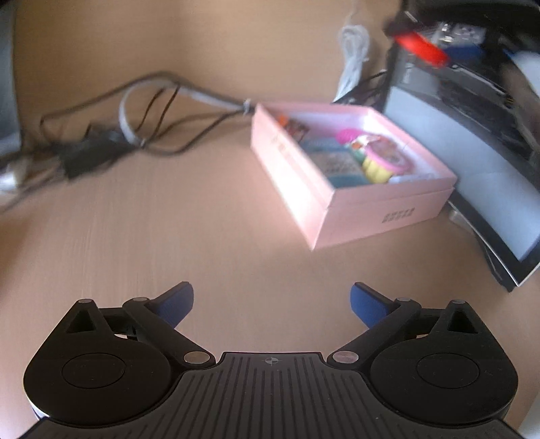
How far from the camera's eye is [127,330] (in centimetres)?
7.8

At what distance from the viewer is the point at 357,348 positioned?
0.210ft

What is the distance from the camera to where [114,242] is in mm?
202

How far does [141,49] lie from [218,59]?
0.384ft

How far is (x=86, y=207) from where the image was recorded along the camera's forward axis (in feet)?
0.75

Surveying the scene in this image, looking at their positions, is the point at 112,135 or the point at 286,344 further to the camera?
the point at 112,135

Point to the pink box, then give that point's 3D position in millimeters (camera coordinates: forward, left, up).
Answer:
(388, 206), at (212, -108, 15)

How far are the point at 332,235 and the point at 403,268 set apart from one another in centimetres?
8.1

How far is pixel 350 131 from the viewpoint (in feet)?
1.12

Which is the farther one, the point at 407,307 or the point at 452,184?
the point at 452,184

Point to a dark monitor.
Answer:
(479,134)

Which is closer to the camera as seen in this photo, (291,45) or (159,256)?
(159,256)

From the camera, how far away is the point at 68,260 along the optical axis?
0.18m

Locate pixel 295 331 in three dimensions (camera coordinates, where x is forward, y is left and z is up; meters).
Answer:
(0.166, -0.018, -0.077)

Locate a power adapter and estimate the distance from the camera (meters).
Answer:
[90, 151], 0.260 meters

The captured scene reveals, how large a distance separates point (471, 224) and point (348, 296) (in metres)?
0.21

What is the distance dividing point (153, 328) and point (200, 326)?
3.81 inches

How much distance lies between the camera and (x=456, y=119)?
0.817 feet

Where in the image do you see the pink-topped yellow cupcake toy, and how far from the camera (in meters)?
(383, 160), 0.249 meters

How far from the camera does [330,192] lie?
0.588 feet

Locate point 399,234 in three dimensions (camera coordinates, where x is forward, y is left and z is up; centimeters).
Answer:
(25.1, -14.1, -1.3)
